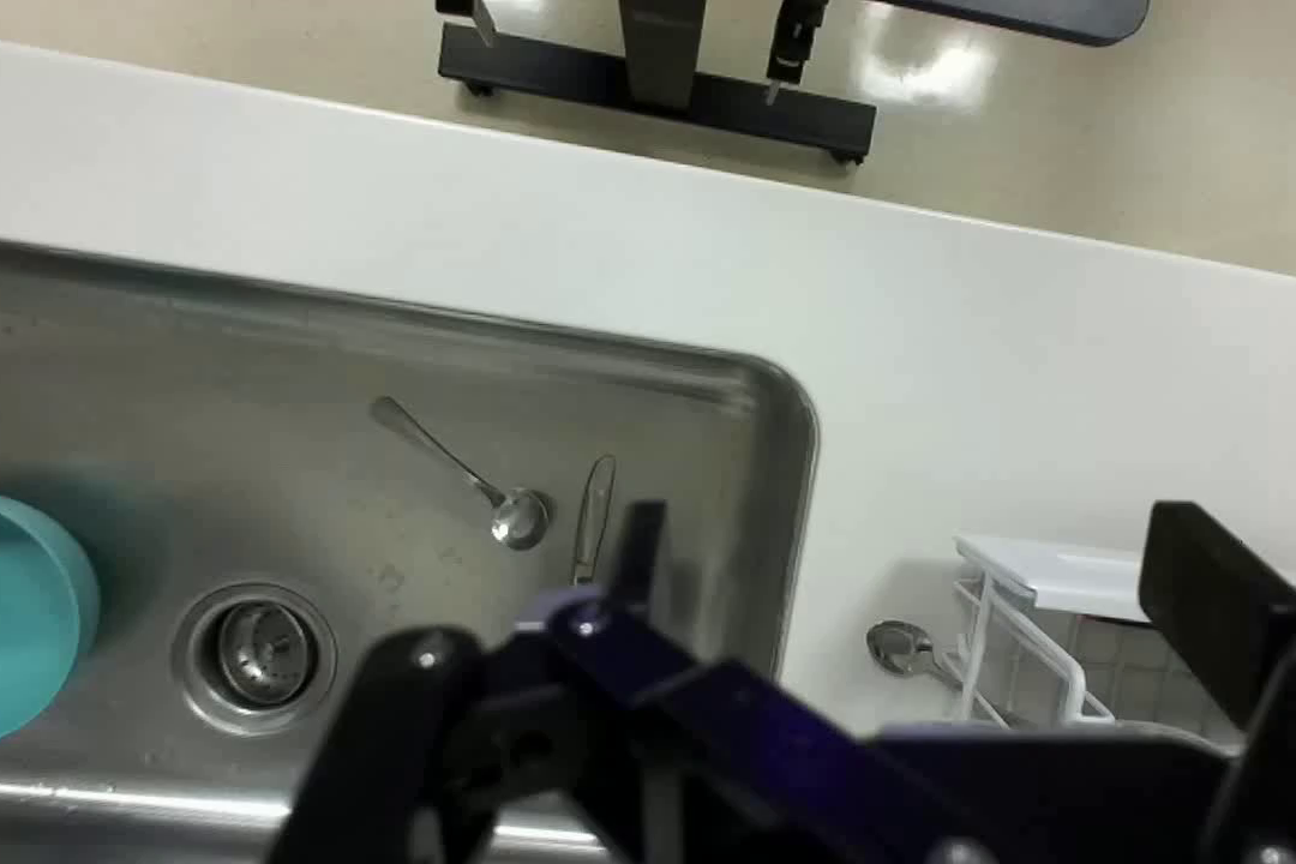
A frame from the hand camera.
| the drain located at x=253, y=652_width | 4.5 inches |
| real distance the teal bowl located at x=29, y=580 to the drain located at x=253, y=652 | 6.1 inches |
